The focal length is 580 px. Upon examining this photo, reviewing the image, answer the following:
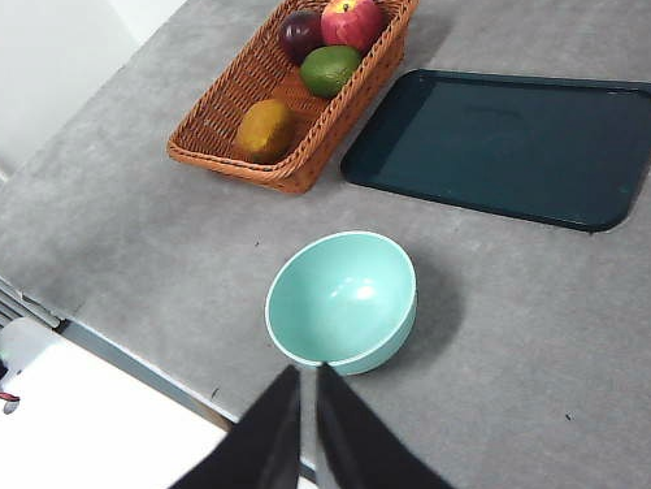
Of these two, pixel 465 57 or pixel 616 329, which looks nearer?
pixel 616 329

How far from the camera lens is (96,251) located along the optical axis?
2.200 feet

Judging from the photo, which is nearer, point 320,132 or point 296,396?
point 296,396

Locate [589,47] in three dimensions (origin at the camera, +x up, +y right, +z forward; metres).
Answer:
(0.192, 0.256, 0.583)

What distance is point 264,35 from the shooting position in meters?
0.71

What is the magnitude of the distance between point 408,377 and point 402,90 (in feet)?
1.10

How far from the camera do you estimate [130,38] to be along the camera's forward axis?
5.322ft

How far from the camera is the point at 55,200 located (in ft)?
2.52

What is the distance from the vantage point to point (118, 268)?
2.093 feet

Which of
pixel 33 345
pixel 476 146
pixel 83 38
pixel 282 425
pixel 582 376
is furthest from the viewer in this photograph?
pixel 83 38

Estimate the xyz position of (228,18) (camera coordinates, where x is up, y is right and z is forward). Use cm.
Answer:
(34.9, -15.1, 90.3)

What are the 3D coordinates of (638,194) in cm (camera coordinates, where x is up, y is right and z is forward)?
(3.9, 24.2, 46.6)

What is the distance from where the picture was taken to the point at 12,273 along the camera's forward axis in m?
0.70

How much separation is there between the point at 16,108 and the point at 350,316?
133.0 cm

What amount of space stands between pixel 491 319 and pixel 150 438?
0.980 ft

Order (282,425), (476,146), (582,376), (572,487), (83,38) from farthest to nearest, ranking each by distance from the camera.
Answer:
1. (83,38)
2. (476,146)
3. (582,376)
4. (572,487)
5. (282,425)

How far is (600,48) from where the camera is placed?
22.69 inches

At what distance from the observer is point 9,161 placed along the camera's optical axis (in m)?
1.49

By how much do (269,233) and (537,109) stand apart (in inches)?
10.99

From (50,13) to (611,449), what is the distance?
1.55 metres

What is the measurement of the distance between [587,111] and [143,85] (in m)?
0.62

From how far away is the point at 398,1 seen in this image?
25.63 inches

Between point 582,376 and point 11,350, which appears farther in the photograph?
point 11,350
